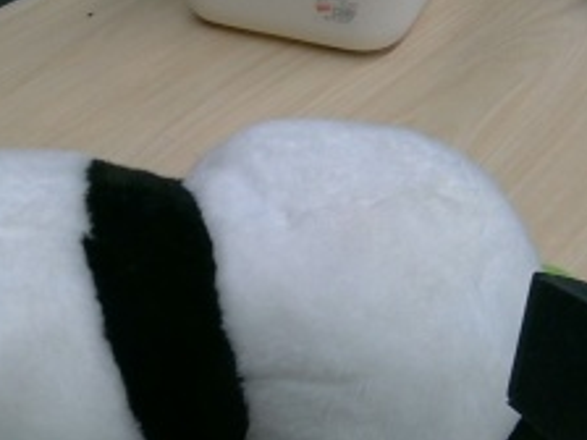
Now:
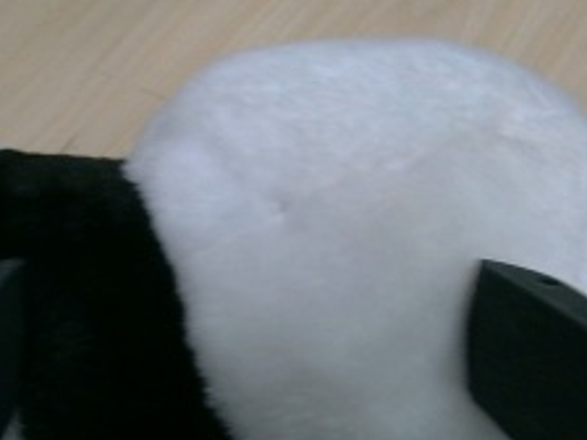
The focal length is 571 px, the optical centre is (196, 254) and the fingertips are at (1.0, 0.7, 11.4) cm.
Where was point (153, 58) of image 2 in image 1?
[208, 132]
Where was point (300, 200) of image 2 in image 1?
[299, 212]
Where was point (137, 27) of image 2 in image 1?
[198, 108]
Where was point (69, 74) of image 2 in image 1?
[140, 133]
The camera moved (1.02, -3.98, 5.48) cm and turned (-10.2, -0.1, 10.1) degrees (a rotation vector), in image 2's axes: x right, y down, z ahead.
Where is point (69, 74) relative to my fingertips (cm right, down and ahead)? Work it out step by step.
Match in image 1: (140, 133)
Lens distortion: small
Without the rotation = (140, 133) rotated by (10.2, 0.1, -10.1) degrees = (107, 35)
Shift in y = 35 - 74 = -39 px
Pixels from centre = 35 - 254 = -219 px
Depth = (focal length · move down - pixels from centre · move ahead) / shift = (571 · (-3.98) - (-219) · 5.48) / (-39) = (-2272.58 - (-1200.12)) / (-39) = -1072.46 / (-39) = 27.5 cm
Right of the camera = (x - centre x) · depth / focal length = (69 - 196) · 27.5 / 571 = -6.1 cm
Down from the camera = (y - centre y) · depth / focal length = (74 - 254) · 27.5 / 571 = -8.7 cm
Offset = (right, down, depth) - fingertips = (-6.1, -8.7, 27.5) - (1.0, 0.7, 11.4) = (-7.1, -9.4, 16.1) cm
Would the fingertips close on that exact spot? no
